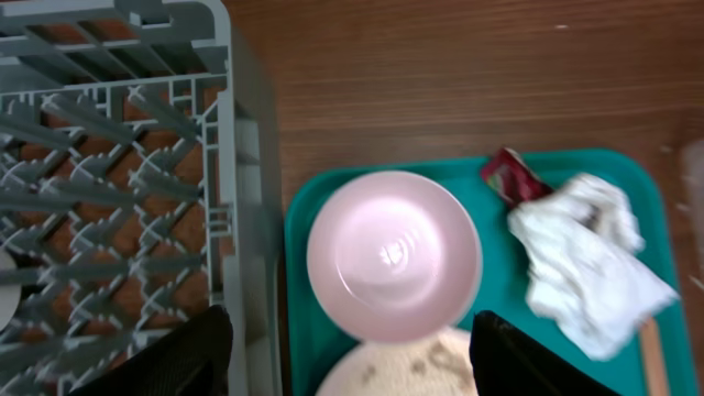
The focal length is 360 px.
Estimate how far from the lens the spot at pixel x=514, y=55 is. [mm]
321
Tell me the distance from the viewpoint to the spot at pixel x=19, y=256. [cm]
27.1
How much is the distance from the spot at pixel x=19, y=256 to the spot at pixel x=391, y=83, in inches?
12.9
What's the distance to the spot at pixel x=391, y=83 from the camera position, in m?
0.317
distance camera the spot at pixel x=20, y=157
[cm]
30.1
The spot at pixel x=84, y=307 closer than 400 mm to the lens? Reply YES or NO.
YES.
